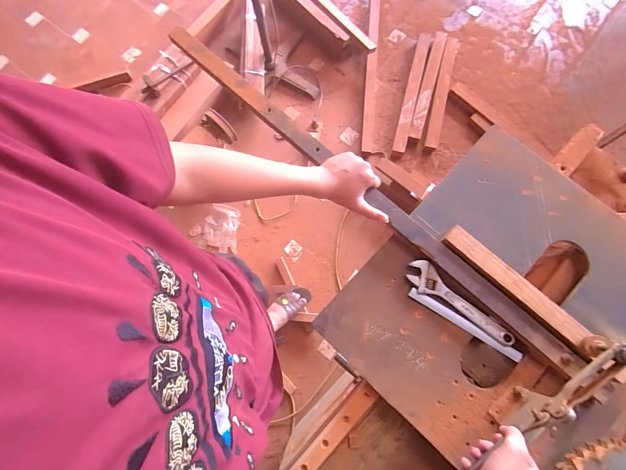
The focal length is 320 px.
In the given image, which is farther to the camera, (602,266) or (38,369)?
(602,266)

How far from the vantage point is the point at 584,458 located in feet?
1.528

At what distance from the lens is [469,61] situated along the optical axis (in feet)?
5.519

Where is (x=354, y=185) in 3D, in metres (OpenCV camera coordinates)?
(0.070, -0.082, 0.543)

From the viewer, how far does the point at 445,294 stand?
0.539m

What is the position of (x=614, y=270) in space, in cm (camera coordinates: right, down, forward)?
(51.7, 6.0, 55.6)

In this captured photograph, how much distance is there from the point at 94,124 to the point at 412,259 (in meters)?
0.473

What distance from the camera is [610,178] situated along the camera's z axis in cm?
63.9

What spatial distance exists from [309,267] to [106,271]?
123.2cm

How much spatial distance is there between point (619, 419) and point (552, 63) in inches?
71.60

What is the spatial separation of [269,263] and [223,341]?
1.128 m

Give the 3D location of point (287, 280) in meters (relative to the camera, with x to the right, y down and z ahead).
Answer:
(-0.108, 0.192, 1.370)

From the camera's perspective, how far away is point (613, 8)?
5.945 feet

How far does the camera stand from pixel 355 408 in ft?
1.763

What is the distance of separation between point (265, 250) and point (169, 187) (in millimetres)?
1113

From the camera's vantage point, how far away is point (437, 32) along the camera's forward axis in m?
1.685

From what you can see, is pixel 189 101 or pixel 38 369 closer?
pixel 38 369

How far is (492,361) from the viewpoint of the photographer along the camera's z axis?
563mm

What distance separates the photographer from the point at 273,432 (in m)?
1.288

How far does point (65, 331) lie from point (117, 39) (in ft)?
7.116

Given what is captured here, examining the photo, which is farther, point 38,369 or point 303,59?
point 303,59

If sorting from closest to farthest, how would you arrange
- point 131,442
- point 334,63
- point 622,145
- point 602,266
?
point 131,442, point 602,266, point 622,145, point 334,63

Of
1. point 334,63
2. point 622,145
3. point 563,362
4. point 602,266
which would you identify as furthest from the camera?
point 334,63
